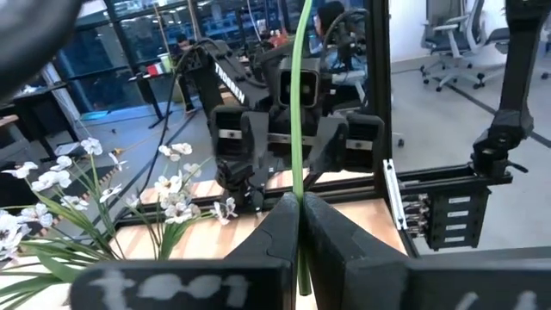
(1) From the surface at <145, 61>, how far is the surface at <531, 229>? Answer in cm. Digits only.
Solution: 492.7
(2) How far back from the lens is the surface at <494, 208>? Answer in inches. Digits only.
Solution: 67.7
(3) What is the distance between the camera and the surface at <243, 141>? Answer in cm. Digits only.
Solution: 32.1
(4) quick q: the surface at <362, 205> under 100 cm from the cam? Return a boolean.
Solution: True
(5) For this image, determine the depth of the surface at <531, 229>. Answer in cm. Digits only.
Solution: 153.6
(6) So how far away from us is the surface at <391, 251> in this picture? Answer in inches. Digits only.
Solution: 2.5
